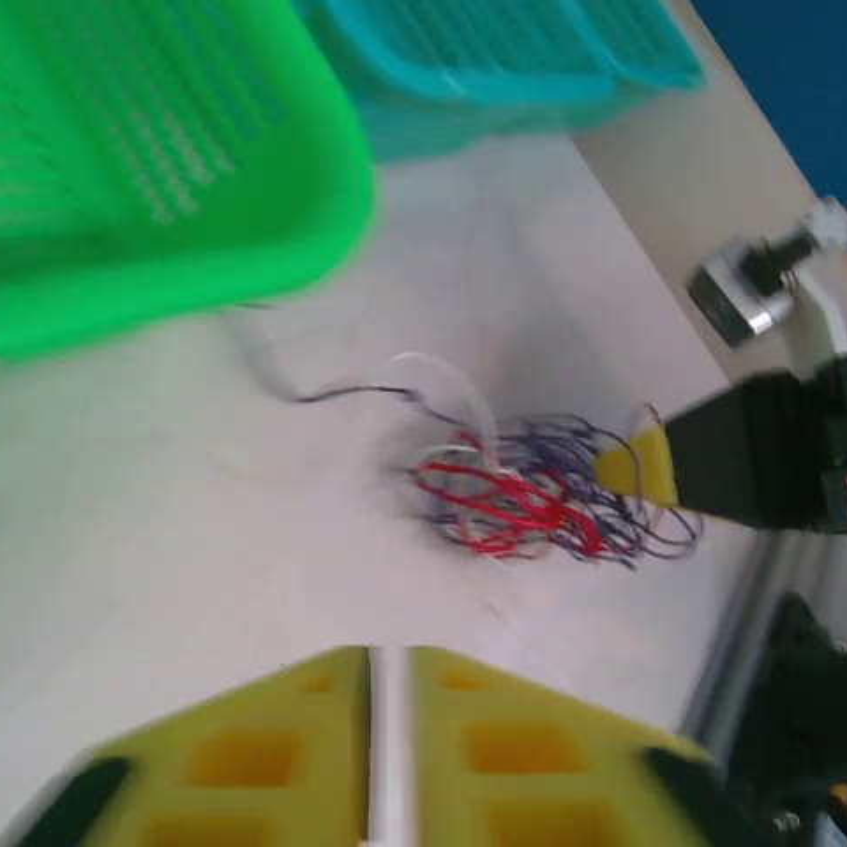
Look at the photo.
[request] From the gripper, is the green basket located at [48, 175] toward the left or right edge of the image?
(A) right
(B) left
[reply] B
[request] Must the gripper travel right to line up horizontally with the teal basket located at [440, 74], which stays where it is?
(A) Yes
(B) No
[reply] A
[request] Would moving the gripper ahead by 10 centimeters carry its fingertips past the teal basket located at [440, 74]?
(A) No
(B) Yes
[reply] A
